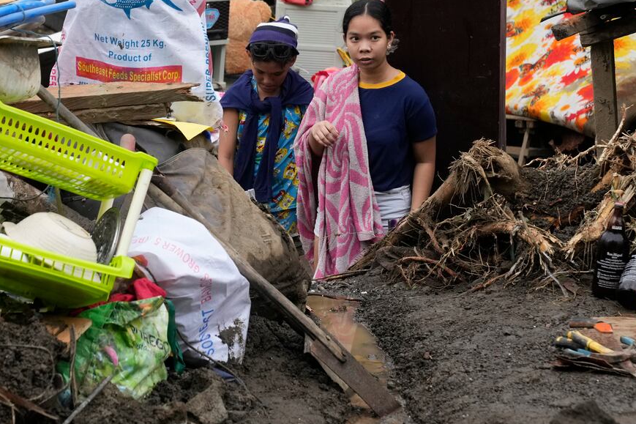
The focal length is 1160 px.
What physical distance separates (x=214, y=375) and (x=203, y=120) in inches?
92.9

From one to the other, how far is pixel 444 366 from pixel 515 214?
4.62 ft

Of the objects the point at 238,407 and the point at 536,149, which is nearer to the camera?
the point at 238,407

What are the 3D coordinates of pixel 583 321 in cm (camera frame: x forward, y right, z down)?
(504, 111, 46)

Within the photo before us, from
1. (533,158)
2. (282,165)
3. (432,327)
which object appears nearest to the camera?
(432,327)

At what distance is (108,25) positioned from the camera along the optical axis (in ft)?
18.3

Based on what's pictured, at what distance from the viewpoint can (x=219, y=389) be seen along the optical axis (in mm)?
4262

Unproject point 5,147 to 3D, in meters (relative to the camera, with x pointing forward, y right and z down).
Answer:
(3.82, -1.04, -0.21)

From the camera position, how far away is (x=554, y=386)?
173 inches

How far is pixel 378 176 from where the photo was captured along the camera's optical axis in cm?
636

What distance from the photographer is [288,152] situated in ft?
21.1

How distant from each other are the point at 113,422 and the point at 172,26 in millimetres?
2463

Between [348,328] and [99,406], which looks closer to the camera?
[99,406]

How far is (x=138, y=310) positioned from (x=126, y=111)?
140cm

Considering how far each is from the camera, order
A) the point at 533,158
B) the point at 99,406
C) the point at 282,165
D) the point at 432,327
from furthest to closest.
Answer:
the point at 533,158
the point at 282,165
the point at 432,327
the point at 99,406

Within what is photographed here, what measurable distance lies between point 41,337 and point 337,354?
1491 mm

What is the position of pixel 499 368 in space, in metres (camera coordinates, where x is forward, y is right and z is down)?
(4.75, 0.72, 0.62)

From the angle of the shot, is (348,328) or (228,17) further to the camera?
(228,17)

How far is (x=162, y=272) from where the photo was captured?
434cm

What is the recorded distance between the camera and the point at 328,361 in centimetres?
490

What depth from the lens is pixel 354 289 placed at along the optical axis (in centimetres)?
629

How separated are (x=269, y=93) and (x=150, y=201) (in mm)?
1566

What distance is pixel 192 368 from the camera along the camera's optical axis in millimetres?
4516
